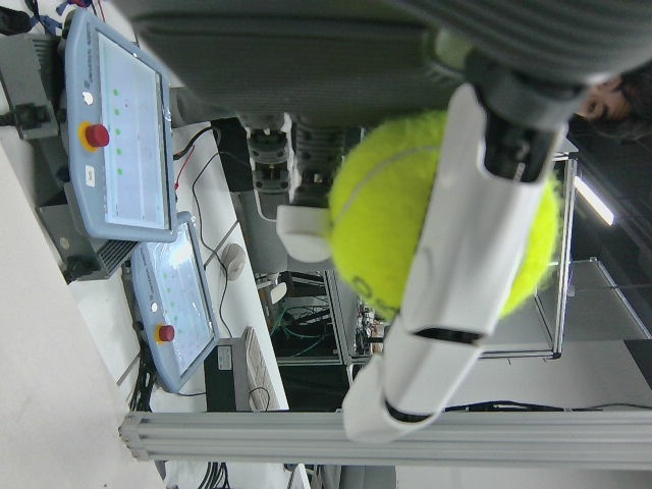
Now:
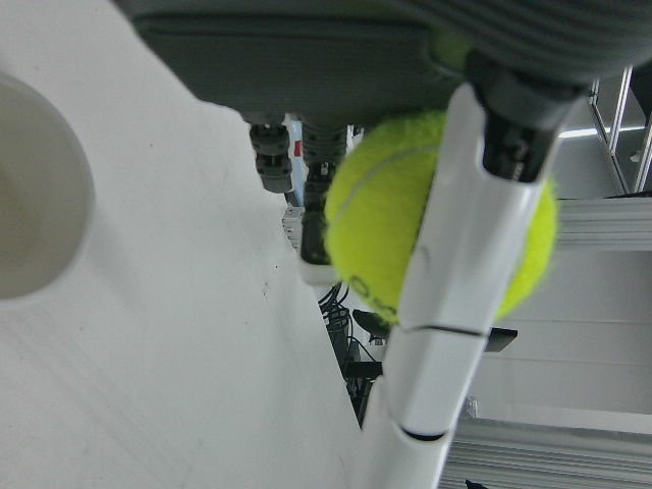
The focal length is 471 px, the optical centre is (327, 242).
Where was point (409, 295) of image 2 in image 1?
moved
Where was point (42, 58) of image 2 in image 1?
out of view
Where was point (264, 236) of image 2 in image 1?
[86, 456]
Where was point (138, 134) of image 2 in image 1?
out of view
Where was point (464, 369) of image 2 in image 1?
moved
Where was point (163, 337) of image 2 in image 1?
out of view
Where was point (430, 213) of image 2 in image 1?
moved
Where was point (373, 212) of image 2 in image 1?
moved
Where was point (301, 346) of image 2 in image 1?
out of view
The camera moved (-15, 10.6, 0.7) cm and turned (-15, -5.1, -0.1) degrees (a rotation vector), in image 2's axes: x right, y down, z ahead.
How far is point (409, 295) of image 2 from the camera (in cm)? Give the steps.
Same point in image 1: it moved, so can't triangulate
Estimated depth ≈ 9.7 cm
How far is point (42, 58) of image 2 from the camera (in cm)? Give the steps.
Same point in image 1: out of view, so can't triangulate
Estimated depth ≈ 30.5 cm
